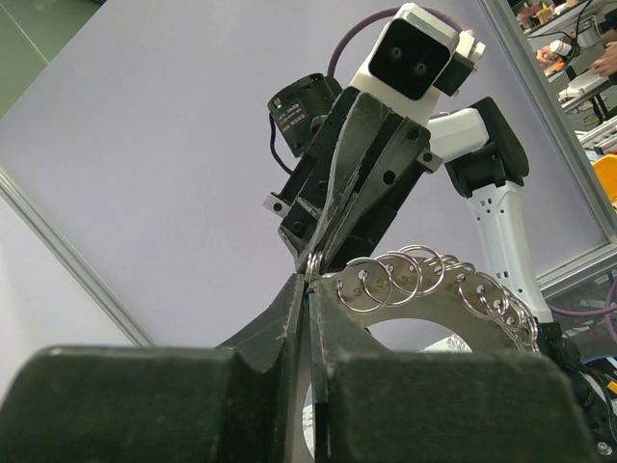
**Question:** Please tell me the depth of point 479,167 as seen from the camera.
**Answer:** 53 cm

**Question:** Give me the depth of point 239,53.
**Answer:** 73 cm

**Question:** What depth does the camera see point 317,14 at?
**Answer:** 70 cm

**Question:** does point 315,243 sit closer to the lens than point 583,41 does
**Answer:** yes

**Question:** What is the true 3D distance from point 71,272 to point 239,53?
**Answer:** 65 cm

**Question:** Quick one: point 199,114 or point 71,272, which is farther out from the camera?
**Answer:** point 71,272

**Question:** Work out how far point 199,114 is from point 315,243.
**Answer:** 69 cm

